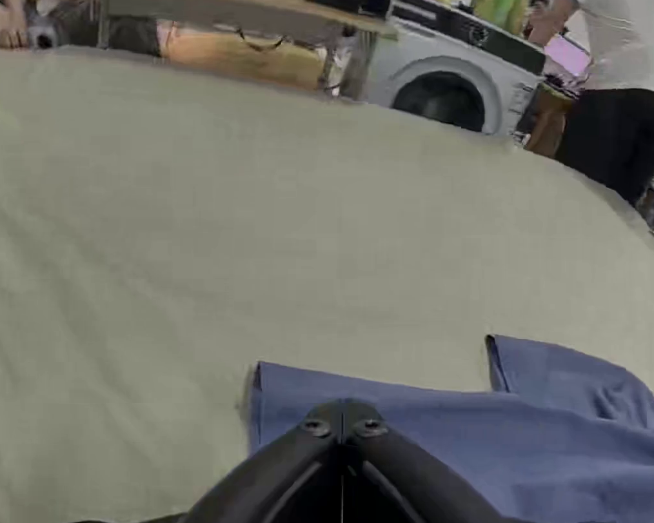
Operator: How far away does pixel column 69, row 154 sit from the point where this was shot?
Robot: approx. 0.363 m
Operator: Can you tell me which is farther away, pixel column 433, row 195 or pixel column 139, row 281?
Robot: pixel column 433, row 195
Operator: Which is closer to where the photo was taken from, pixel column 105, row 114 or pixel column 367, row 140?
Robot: pixel column 105, row 114
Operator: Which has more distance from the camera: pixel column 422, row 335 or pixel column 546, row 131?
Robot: pixel column 546, row 131
